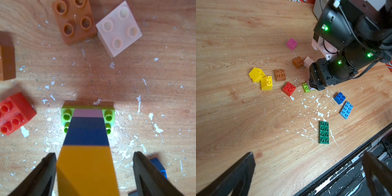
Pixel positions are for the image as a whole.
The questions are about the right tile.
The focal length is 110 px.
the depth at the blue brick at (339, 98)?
approx. 16.3 inches
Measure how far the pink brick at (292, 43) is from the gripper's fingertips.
approx. 16.3 inches
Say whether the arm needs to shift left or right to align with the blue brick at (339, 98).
right
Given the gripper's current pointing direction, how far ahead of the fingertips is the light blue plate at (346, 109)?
approx. 11.2 inches
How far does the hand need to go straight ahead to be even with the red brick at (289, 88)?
approx. 10.4 inches
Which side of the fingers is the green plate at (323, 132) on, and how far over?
right 2.1 inches
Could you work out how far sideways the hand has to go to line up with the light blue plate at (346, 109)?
right 5.9 inches
